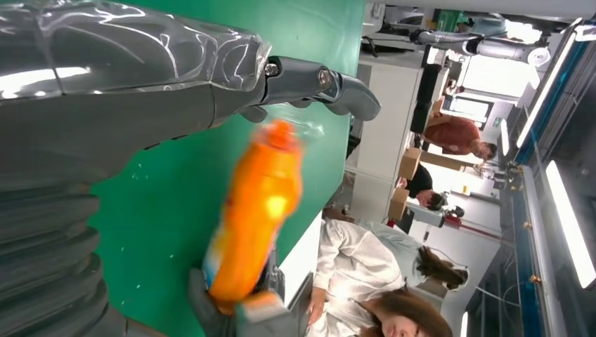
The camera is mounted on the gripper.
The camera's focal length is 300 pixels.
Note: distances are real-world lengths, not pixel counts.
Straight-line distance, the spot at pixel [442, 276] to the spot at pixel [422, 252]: 19.3 cm.
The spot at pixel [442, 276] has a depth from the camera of 201.6 cm.
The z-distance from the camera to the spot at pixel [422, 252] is 211.5 cm.
